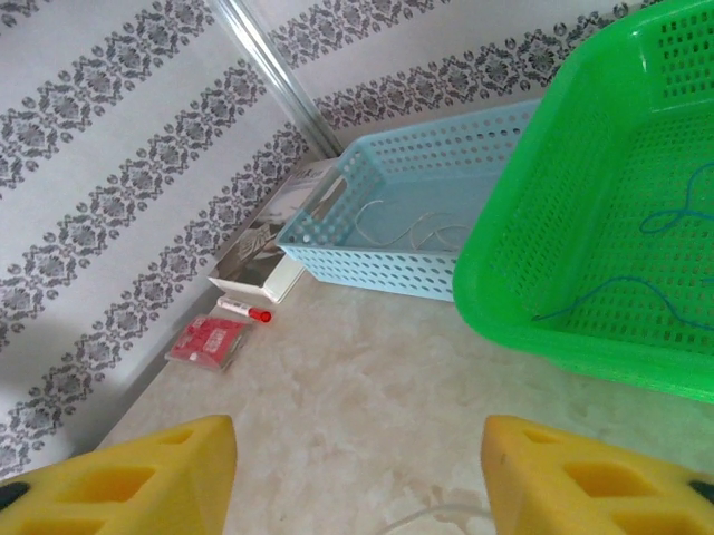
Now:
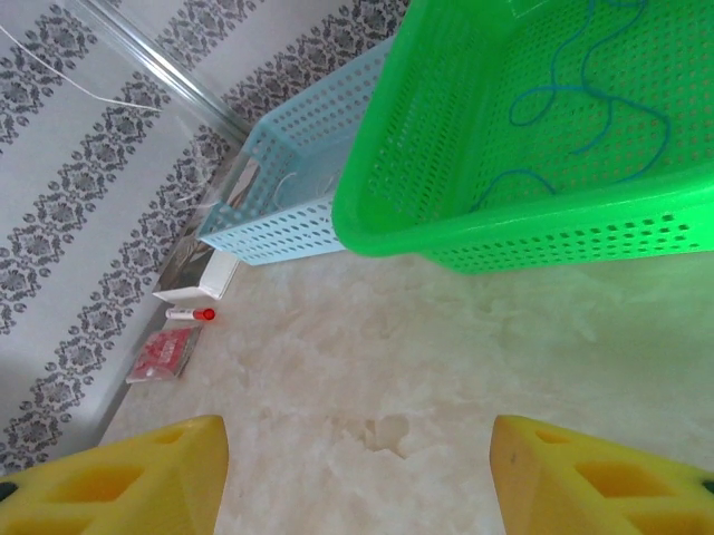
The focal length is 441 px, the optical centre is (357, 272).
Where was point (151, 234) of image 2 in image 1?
[217, 218]
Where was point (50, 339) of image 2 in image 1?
[104, 299]
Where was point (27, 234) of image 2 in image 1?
[107, 194]
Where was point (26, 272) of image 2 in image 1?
[97, 230]
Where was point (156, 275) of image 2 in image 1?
[213, 259]
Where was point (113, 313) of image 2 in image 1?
[165, 286]
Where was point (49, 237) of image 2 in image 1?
[126, 202]
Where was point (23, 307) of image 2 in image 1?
[87, 263]
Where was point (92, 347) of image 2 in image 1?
[138, 314]
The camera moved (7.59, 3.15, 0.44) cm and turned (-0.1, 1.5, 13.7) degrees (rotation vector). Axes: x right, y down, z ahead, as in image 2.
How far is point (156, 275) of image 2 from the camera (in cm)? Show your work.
Match in image 1: (213, 259)
Lens distortion: small
Without the rotation = (213, 259) rotated by (0.1, -1.5, -13.7) degrees = (201, 294)
Disparity in x = 201 − 156 = 45 px
Pixels from centre = 201 − 357 = -156 px
Depth = (focal length × move right − pixels from centre × move ahead) ÷ disparity = (441 × 7.59 − (-156) × 0.44) ÷ 45 = (3347.19 − (-68.64)) ÷ 45 = 3415.83 ÷ 45 = 75.9 cm
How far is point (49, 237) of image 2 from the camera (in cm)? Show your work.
Match in image 1: (126, 202)
Lens distortion: small
Without the rotation = (126, 202) rotated by (0.1, -1.5, -13.7) degrees = (101, 259)
Disparity in x = 101 − 49 = 52 px
Pixels from centre = 101 − 357 = -256 px
Depth = (focal length × move right − pixels from centre × move ahead) ÷ disparity = (441 × 7.59 − (-256) × 0.44) ÷ 52 = (3347.19 − (-112.64)) ÷ 52 = 3459.83 ÷ 52 = 66.5 cm
